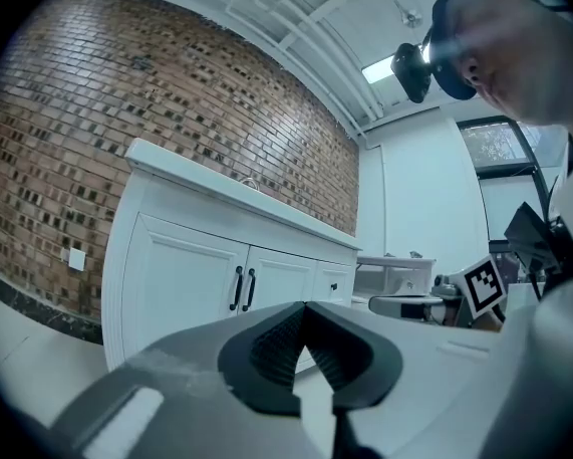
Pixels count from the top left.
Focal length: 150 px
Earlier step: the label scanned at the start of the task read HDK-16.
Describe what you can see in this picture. A black gripper points towards a long white cabinet against a brick wall, with a person in a cap at the upper right and a black-and-white square marker below them.
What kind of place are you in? You are indoors, in a room with a brick wall and a tiled or smooth pale floor.
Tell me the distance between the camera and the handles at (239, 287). Roughly 40.2 centimeters.
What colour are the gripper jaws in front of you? The gripper jaws are black.
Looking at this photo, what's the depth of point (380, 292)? 125.6 centimeters, roughly.
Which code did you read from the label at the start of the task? The label read HDK-16.
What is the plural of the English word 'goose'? The plural of 'goose' is 'geese'.
